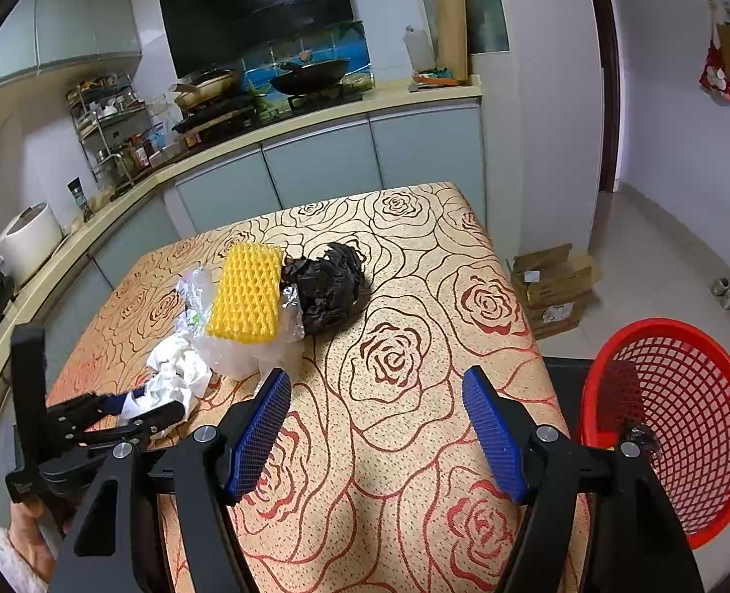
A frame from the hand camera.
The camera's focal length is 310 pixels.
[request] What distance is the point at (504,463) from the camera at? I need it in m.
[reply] It's about 0.071 m away.
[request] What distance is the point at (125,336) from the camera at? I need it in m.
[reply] It's about 0.340 m away.
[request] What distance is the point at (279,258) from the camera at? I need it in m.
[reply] It's about 0.224 m away.
